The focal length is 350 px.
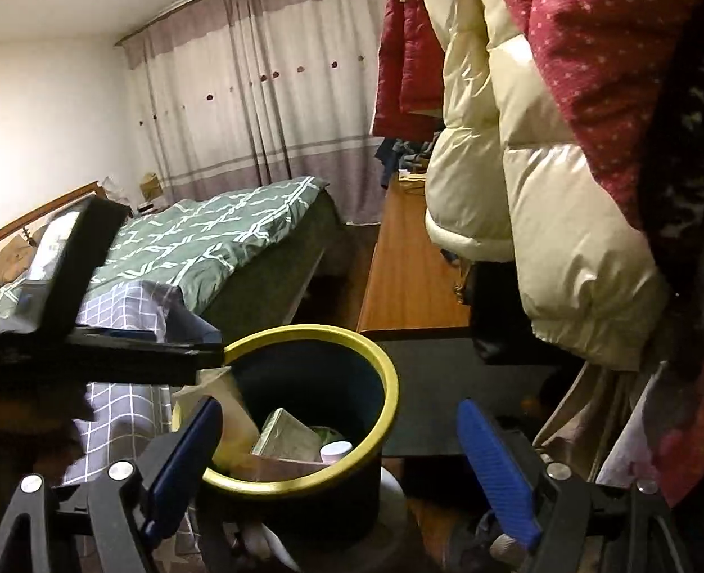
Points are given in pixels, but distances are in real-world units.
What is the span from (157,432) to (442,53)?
0.619 metres

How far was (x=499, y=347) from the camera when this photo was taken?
37.7cm

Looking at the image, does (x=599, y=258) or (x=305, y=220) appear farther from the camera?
(x=305, y=220)

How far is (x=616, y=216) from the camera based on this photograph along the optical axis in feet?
0.447

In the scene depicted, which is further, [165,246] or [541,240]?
[165,246]

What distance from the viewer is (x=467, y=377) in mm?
528

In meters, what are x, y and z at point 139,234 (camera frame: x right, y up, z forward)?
(-1.288, 0.339, 1.805)

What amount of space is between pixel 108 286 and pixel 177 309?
2.803 feet

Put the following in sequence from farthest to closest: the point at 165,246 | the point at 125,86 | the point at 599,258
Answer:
1. the point at 125,86
2. the point at 165,246
3. the point at 599,258

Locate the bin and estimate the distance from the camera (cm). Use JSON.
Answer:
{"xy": [319, 330], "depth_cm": 41.9}

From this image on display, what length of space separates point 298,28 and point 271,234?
7.342ft

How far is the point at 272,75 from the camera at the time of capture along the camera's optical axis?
255.0 cm

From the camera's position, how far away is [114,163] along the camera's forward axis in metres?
2.702

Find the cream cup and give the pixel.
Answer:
[235, 419]

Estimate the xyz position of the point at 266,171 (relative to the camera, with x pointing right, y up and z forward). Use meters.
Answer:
(-0.762, 1.047, 2.957)

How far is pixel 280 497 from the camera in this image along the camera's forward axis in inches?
8.93

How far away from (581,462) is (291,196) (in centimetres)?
178.0

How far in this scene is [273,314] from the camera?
4.290 feet

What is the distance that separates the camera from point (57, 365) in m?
0.120
